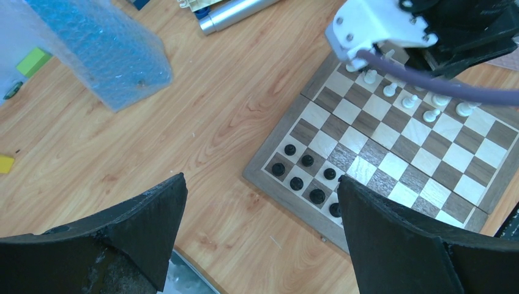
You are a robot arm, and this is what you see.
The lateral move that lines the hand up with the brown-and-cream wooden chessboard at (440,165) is 9.2 inches right.
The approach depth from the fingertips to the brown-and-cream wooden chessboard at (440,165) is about 4.8 inches.
